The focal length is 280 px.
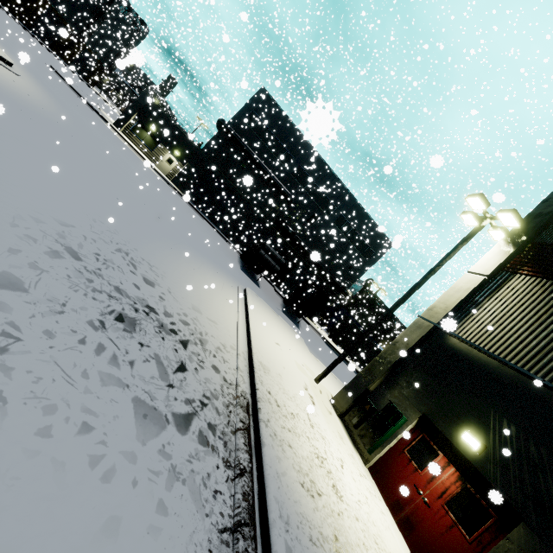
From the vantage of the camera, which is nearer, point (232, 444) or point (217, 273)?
point (232, 444)

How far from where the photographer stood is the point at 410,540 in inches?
250

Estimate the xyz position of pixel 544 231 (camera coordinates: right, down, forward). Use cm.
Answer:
(948, -160, 977)

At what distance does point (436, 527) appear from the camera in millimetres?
6191

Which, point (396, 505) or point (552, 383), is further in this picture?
point (396, 505)

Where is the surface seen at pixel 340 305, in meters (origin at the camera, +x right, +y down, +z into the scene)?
(11.61, 5.29, 50.56)

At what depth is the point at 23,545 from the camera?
1956 millimetres

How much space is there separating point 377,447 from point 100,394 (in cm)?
814

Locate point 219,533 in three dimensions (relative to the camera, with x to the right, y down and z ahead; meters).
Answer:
(-0.66, 2.98, 3.21)

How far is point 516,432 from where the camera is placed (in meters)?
6.30

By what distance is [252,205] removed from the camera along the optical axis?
33375mm

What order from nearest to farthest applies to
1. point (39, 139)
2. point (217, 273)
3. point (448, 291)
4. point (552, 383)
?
point (552, 383) → point (39, 139) → point (448, 291) → point (217, 273)

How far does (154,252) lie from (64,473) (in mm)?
7330

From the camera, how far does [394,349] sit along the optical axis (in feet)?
34.6

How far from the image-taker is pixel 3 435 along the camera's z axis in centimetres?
232

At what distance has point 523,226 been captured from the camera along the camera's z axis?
10352 millimetres

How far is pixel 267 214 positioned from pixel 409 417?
2873 cm

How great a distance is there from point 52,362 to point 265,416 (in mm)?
3861

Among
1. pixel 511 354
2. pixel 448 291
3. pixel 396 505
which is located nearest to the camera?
pixel 396 505

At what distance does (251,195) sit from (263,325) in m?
24.4

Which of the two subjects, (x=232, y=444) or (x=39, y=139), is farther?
(x=39, y=139)

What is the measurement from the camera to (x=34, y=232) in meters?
4.84

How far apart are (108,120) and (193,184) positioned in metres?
10.4
